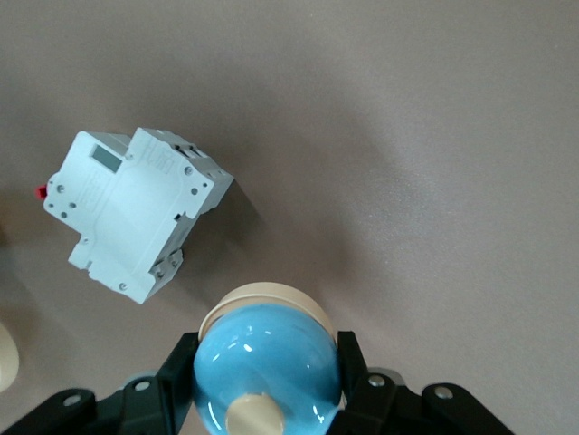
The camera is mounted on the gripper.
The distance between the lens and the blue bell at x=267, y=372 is 118 mm.
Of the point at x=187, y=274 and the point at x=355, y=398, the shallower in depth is the point at x=355, y=398.
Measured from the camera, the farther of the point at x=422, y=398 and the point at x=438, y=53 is the point at x=438, y=53.
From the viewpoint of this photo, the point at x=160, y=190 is 159 mm away.
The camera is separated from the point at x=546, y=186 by 175 mm.
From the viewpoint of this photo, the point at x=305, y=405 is 119 mm away.
